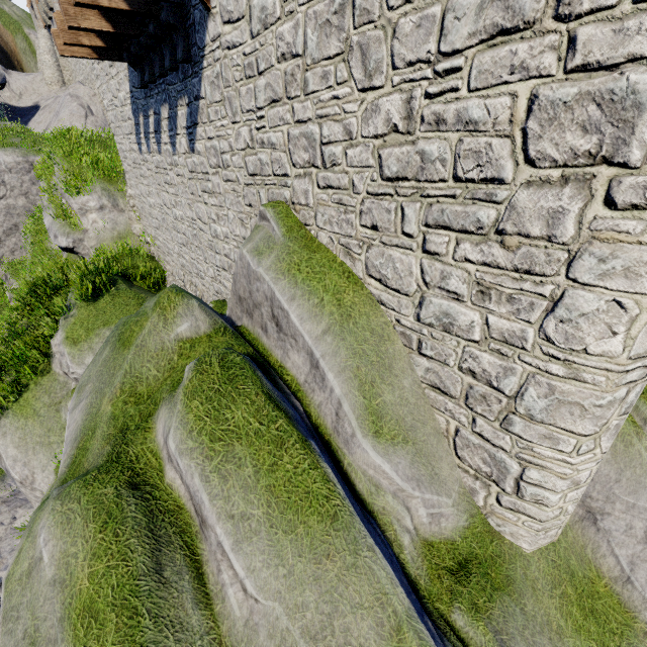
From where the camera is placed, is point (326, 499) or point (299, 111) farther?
point (299, 111)

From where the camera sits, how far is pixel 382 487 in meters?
4.16

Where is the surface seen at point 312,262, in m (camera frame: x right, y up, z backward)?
(-0.16, 0.94, -4.97)

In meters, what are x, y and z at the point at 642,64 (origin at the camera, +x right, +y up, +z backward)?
(2.02, 1.64, -2.05)

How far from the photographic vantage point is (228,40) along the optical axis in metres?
5.43

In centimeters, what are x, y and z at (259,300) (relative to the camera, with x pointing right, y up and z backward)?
(-106, 38, -535)

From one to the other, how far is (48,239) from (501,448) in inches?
1155

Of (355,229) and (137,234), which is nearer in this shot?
(355,229)

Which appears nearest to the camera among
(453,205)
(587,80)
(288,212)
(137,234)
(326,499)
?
(587,80)

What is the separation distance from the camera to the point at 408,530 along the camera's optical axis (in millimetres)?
4105

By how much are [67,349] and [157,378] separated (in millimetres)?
9969

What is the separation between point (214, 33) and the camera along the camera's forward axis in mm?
5691

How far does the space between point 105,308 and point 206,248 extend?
5.94 m

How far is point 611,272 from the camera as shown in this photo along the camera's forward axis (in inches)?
100

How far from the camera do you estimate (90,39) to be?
7.72 metres

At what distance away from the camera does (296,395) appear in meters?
4.75

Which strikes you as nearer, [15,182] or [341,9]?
[341,9]

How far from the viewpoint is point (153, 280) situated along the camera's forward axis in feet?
49.4

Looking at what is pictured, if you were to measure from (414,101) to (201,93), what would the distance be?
5.60 m

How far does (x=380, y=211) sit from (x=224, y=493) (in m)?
3.59

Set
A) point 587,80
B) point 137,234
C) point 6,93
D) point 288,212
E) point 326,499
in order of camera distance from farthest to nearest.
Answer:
point 6,93
point 137,234
point 288,212
point 326,499
point 587,80

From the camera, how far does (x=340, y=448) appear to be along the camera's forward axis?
4383 millimetres

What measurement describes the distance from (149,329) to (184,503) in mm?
2444
